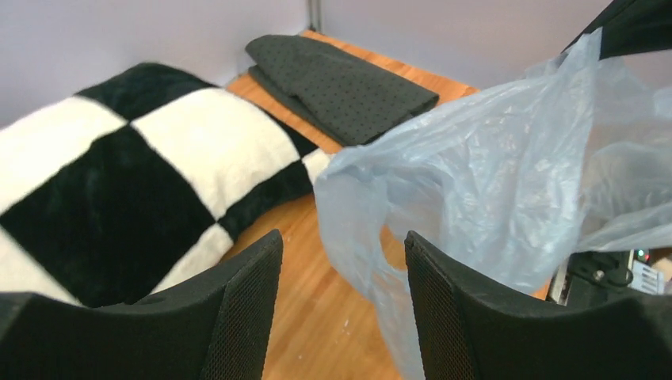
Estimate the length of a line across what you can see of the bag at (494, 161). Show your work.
Actual size: about 11.4 cm
Edge pixels: (461, 99), (553, 272)
Size in pixels = sqrt((553 - 461)^2 + (272 - 99)^2) = 196 px
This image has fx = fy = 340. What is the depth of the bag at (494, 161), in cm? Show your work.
Distance = focal length * actual size / size in pixels = 340 * 11.4 / 196 = 19.8 cm
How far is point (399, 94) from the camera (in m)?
0.68
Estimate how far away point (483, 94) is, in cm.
20.6
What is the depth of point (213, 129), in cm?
41.6
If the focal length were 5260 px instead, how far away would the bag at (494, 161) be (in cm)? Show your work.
Distance = focal length * actual size / size in pixels = 5260 * 11.4 / 196 = 305.9 cm
